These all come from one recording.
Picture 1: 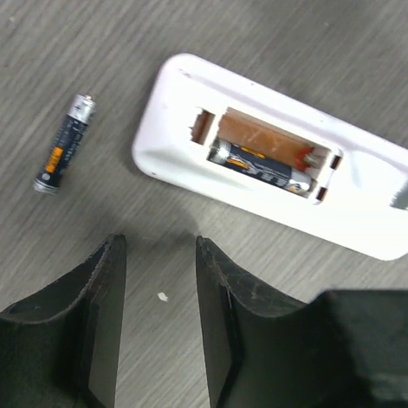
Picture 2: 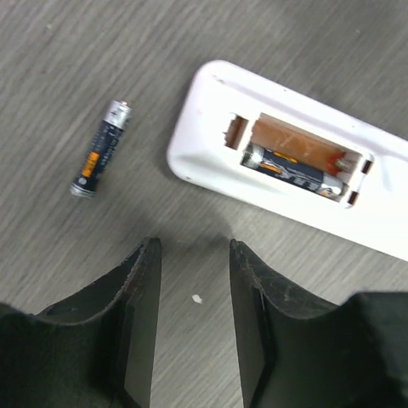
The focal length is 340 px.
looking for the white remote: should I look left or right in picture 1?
right
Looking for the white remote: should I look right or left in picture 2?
right
